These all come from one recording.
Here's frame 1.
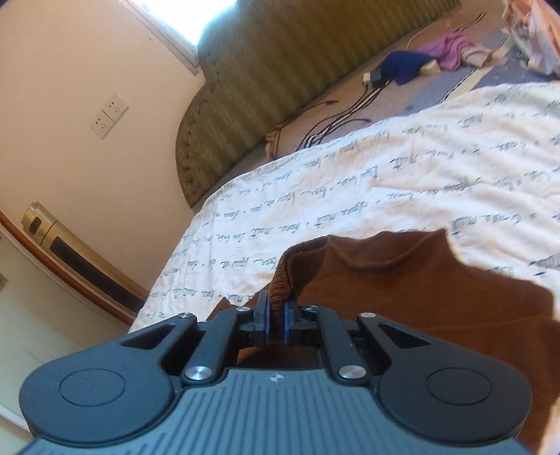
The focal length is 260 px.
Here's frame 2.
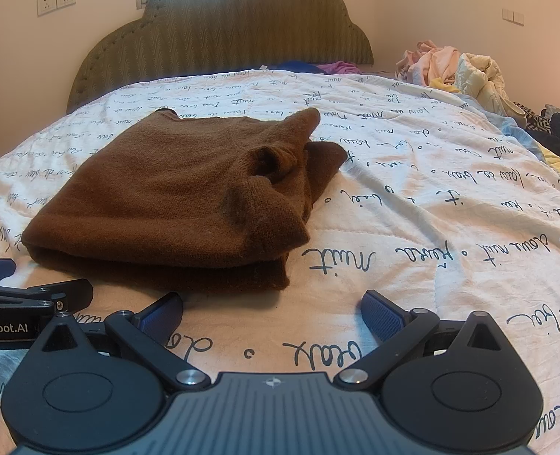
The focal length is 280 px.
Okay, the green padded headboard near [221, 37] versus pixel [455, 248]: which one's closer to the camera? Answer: pixel [455, 248]
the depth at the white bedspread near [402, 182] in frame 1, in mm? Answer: about 336 millimetres
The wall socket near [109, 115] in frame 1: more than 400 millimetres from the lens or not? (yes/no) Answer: yes
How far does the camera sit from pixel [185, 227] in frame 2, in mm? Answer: about 149 millimetres
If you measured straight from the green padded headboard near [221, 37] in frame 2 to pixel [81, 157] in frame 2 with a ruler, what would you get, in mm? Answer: about 1145 millimetres
